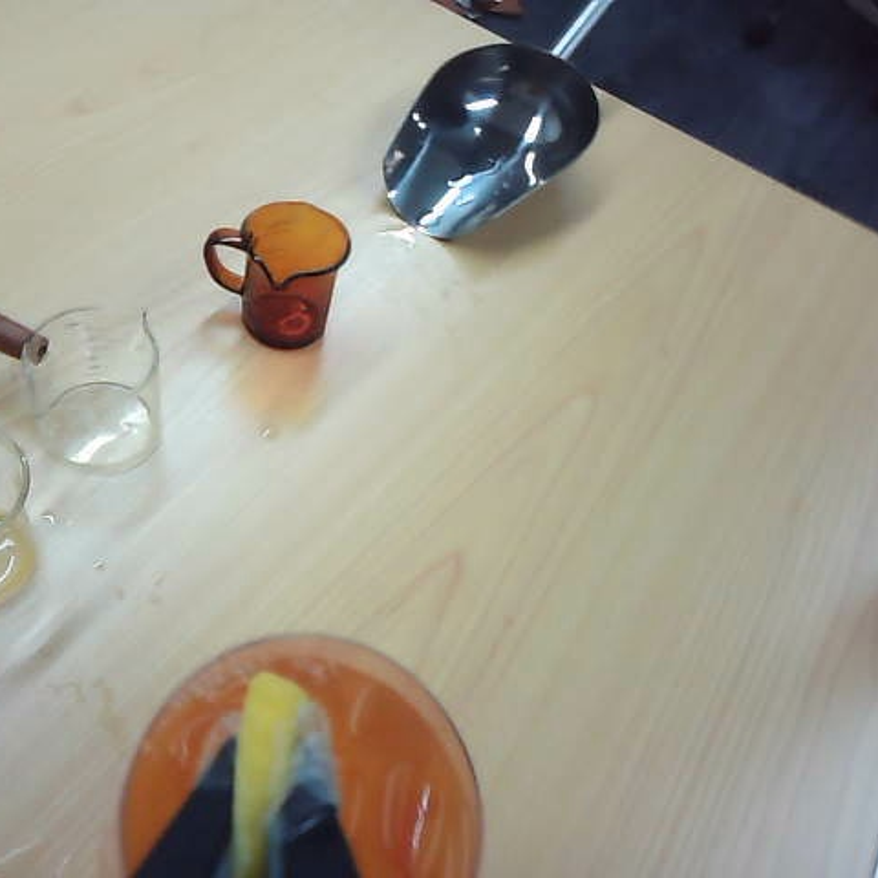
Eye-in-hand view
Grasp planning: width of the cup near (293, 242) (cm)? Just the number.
6.5

